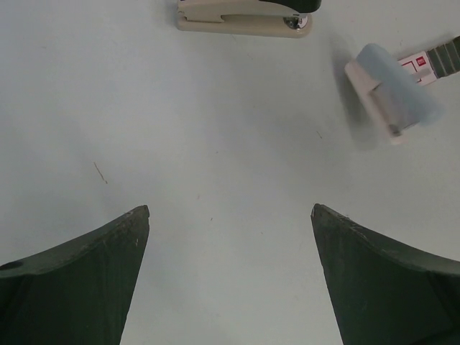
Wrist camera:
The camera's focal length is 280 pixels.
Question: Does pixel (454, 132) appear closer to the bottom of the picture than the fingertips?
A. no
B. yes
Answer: A. no

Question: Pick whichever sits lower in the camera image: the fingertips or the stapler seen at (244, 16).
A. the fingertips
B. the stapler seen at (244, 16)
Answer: A. the fingertips

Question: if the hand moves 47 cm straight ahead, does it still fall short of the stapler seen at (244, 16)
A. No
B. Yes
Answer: A. No

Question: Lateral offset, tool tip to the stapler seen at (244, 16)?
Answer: 1.6 cm to the right

